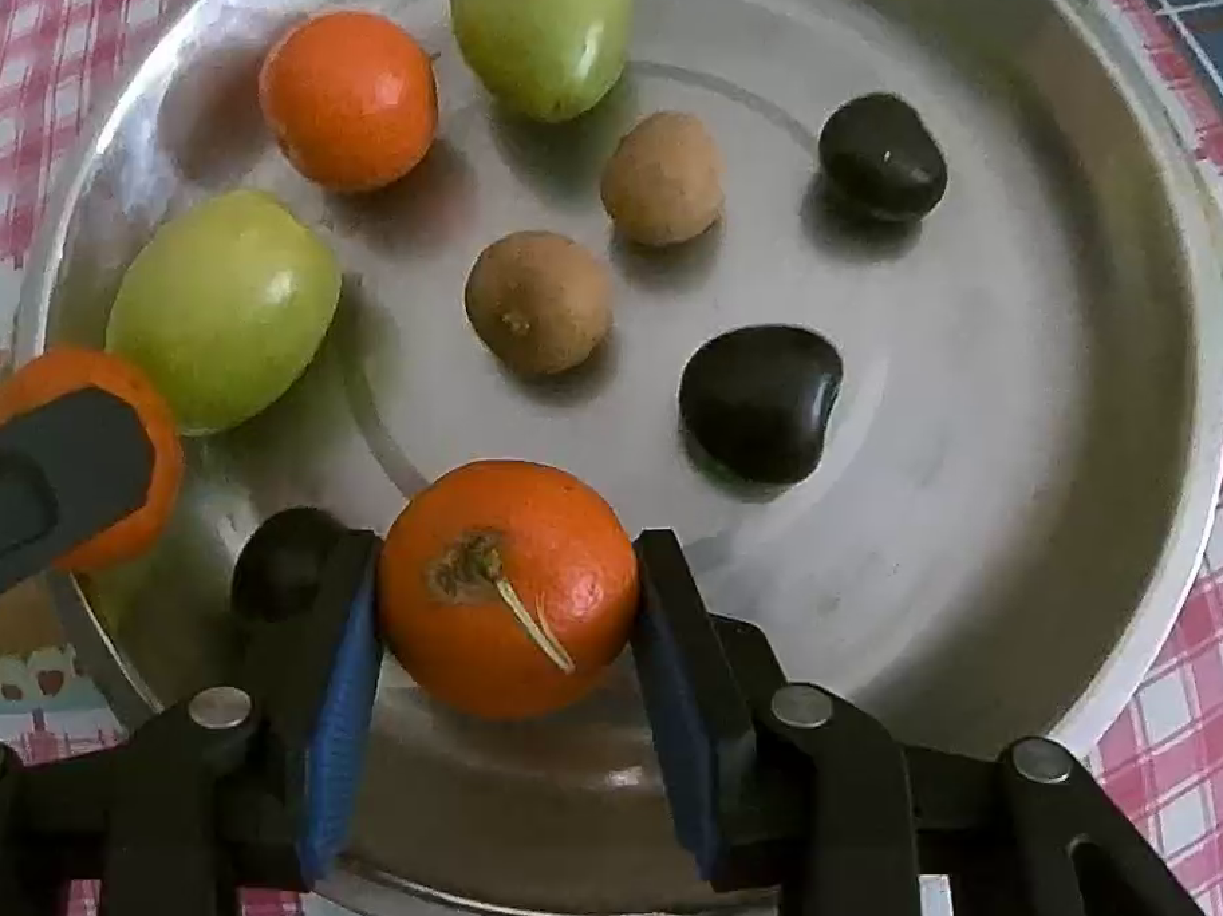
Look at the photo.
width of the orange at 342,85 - 3.4 centimeters.
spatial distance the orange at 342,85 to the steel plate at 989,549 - 15.2 centimeters.
